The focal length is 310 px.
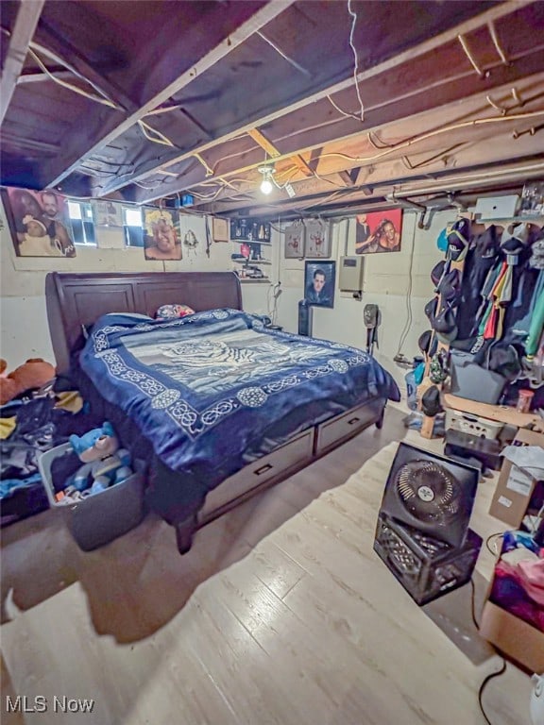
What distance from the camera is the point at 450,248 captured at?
8.84 feet

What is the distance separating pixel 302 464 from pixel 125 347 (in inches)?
73.0

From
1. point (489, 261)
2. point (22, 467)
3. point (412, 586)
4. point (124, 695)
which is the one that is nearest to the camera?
point (124, 695)

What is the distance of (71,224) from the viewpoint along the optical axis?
2.98m

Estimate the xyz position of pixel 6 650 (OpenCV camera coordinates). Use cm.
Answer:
(-107, 116, 125)

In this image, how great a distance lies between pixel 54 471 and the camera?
6.31ft

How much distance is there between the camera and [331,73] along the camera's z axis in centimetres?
110

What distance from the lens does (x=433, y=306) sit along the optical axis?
2.94m

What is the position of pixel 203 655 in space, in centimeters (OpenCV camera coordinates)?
(-27, 117, 125)

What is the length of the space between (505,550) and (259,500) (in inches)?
52.7

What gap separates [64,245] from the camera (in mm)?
2961

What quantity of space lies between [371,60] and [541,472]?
2122 mm

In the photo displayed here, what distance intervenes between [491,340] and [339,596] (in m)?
2.26

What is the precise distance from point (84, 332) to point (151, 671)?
2.75m

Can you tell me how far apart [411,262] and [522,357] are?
5.11 ft

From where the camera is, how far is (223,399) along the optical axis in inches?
72.1

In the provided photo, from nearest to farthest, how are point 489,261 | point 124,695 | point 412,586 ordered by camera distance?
point 124,695 < point 412,586 < point 489,261

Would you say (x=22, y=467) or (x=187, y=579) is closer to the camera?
(x=187, y=579)

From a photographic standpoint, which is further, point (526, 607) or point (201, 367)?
point (201, 367)

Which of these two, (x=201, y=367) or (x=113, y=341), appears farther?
(x=113, y=341)

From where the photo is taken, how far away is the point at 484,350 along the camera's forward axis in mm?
2609

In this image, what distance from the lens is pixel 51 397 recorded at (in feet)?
8.39

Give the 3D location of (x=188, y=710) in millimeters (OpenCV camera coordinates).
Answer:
(-293, 1220, 1096)
